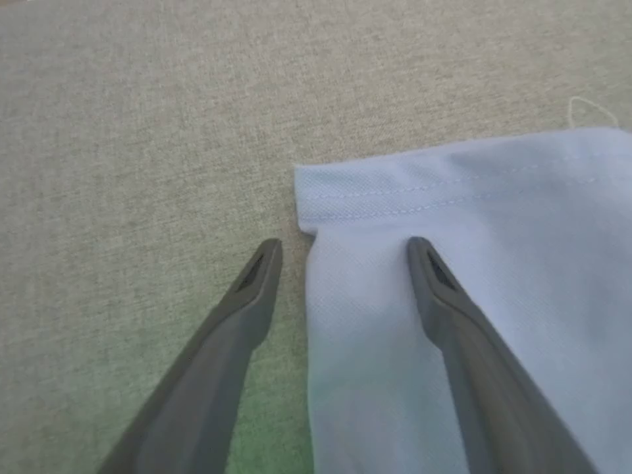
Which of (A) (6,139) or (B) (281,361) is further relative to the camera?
(A) (6,139)

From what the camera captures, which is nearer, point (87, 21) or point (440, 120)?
point (440, 120)

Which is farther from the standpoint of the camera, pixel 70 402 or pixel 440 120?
pixel 440 120

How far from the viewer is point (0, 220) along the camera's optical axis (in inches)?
4.54

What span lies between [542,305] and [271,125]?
0.112 meters

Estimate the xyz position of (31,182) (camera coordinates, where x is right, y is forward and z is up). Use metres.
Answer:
(-0.104, 0.119, 0.020)

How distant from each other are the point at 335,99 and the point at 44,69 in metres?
0.126

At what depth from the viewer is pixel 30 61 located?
5.42 inches

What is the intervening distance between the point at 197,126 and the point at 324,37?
0.219 feet

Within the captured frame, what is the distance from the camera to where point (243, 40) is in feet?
0.445

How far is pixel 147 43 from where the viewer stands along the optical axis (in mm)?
137

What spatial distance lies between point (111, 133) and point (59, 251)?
47mm

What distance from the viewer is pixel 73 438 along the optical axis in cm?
9.7

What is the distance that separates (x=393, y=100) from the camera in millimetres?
123

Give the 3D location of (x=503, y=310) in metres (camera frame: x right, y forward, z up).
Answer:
(0.060, 0.100, -0.024)

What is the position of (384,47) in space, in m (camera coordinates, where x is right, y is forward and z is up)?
(0.029, 0.132, 0.081)

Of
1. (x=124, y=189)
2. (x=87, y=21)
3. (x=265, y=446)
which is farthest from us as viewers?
(x=87, y=21)

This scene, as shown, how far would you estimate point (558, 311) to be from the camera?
0.095 metres

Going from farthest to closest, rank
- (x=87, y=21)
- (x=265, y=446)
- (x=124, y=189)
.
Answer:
(x=87, y=21), (x=124, y=189), (x=265, y=446)

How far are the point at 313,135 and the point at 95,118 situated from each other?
0.281 feet

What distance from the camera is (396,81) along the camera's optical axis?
126mm

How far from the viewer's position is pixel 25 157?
12.2cm

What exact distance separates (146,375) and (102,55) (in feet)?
0.432
